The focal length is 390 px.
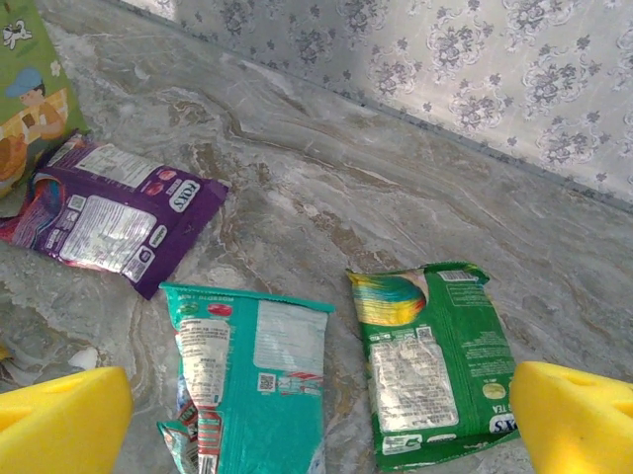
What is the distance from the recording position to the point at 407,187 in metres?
0.438

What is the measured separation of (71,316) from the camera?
30.4 cm

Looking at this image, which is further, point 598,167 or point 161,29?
point 161,29

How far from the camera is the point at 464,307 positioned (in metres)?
0.322

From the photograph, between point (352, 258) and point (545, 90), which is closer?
point (352, 258)

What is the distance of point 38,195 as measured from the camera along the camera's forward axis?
0.324 meters

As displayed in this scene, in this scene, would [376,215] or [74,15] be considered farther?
[74,15]

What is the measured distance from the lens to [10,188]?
342mm

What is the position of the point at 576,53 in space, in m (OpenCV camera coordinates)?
(0.266, -0.190, 0.394)

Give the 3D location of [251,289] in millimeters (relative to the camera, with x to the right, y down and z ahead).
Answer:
(-58, 46, 339)

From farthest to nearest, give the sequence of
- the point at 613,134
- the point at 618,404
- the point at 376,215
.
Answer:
the point at 613,134 → the point at 376,215 → the point at 618,404

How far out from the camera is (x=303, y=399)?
0.268 meters

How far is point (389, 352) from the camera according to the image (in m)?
0.302

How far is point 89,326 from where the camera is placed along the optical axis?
30.1 centimetres

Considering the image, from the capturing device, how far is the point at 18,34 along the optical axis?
1.007ft

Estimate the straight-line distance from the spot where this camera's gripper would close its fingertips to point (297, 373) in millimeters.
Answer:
192

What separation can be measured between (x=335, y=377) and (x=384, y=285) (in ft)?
0.280

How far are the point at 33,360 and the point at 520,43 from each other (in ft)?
1.754

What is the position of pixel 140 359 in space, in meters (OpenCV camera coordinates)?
(-0.135, 0.094, 0.293)

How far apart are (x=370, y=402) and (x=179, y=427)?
13.8cm

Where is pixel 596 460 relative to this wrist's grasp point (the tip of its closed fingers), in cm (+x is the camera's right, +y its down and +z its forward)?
(4.8, 0.4, -2.6)

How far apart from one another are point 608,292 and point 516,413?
0.393 meters

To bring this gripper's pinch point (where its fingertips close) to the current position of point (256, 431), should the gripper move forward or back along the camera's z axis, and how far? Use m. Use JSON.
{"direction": "forward", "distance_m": 0.152}

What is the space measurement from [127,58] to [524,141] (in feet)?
1.701

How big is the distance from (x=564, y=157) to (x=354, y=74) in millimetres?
285

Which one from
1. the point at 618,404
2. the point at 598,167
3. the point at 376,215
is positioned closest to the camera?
the point at 618,404

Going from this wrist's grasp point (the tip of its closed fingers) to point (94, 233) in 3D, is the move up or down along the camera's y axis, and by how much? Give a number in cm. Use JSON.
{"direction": "up", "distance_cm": 3.9}
